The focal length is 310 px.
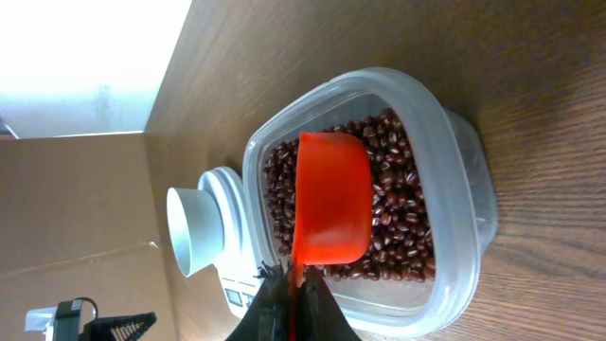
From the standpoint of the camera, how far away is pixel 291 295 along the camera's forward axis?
0.251 feet

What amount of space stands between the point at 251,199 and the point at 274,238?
33mm

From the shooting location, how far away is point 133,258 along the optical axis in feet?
3.52

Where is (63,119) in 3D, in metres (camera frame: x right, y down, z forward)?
(-0.698, -0.148, 0.898)

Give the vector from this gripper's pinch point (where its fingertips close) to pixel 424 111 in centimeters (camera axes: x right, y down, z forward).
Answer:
(4.4, -5.5, 1.2)

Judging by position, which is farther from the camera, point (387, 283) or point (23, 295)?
point (23, 295)

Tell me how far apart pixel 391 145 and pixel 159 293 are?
1.19 m

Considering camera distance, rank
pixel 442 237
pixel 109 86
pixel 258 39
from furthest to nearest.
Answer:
pixel 109 86, pixel 258 39, pixel 442 237

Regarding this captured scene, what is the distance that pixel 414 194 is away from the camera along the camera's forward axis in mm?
161

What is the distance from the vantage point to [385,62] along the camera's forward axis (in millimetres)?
203

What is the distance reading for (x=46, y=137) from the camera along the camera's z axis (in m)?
1.00

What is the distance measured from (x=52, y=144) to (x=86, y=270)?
430mm

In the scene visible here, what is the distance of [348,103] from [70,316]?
1.331ft

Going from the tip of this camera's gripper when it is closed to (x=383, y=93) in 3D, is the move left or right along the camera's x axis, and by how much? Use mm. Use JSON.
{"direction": "right", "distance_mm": 32}

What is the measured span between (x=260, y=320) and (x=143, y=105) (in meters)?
0.99

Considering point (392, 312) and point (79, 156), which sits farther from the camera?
point (79, 156)

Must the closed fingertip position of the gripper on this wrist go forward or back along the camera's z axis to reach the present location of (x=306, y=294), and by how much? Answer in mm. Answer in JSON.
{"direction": "back", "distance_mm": 20}

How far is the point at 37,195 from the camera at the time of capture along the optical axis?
96.3 centimetres

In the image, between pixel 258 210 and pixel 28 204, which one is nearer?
pixel 258 210

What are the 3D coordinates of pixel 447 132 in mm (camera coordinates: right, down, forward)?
(51, -13, 106)

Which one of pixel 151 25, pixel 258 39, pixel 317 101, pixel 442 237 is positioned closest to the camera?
pixel 442 237

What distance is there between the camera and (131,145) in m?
1.13

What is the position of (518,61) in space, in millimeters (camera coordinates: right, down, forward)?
(101, -51, 141)

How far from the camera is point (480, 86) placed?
0.513ft

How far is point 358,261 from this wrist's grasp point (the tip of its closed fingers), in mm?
96

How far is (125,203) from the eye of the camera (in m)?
1.09

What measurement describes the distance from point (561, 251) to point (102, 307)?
1.24 meters
